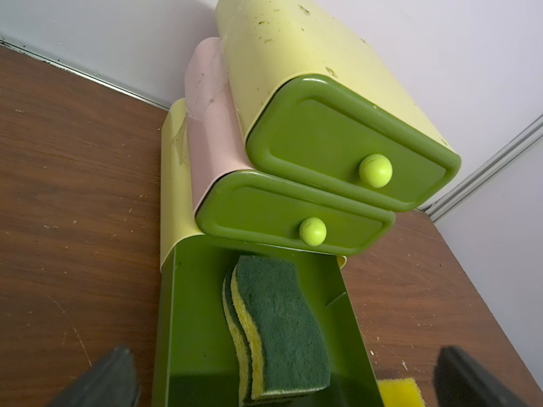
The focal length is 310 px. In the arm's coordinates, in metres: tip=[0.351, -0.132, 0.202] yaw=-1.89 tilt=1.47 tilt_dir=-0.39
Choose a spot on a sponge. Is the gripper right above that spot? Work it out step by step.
Sponge: pixel (281, 330)
Going straight down, the gripper lands: below the image
Offset right in the image ≈ 0.092 m
Offset up in the image ≈ 0.102 m
Image right, in the arm's axes = (cos(yaw), sin(yaw)) = (cos(-1.89), sin(-1.89)) = (-0.314, -0.949)
Image up, in the arm's axes = (-sin(yaw), cos(yaw)) = (0.949, -0.314)
Move = offset right * image right + offset up * image up = 0.092 * (-0.314, -0.949) + 0.102 * (0.949, -0.314) = (0.068, -0.119) m
New position = tip + move = (0.351, -0.132) + (0.068, -0.119) = (0.419, -0.251) m
Length of the move = sqrt(0.068^2 + (-0.119)^2) = 0.137 m
Lined up (within 0.02 m)? 0.137 >= 0.02, so no
